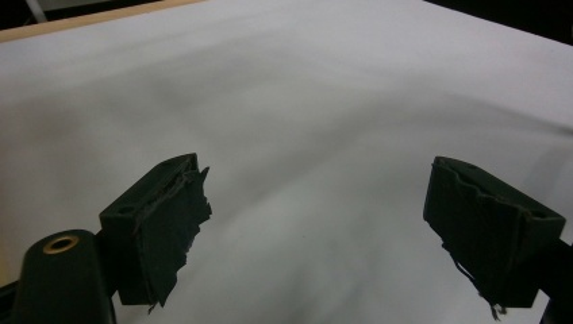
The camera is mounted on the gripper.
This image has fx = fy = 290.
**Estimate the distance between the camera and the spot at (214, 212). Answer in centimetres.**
18.4 cm, roughly.

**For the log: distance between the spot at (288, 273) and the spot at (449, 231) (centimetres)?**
Close to 9.6 cm.

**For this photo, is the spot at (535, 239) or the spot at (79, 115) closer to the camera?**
The spot at (535, 239) is in front.

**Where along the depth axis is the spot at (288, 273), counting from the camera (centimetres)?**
About 16.0 cm from the camera.

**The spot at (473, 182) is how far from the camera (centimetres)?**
7.9 cm.

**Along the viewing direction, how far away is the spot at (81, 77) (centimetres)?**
The spot at (81, 77) sits about 28.6 cm away.

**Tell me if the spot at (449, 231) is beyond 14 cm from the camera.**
Nope

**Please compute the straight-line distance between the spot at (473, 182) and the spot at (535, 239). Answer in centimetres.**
About 1.9 cm, straight-line.

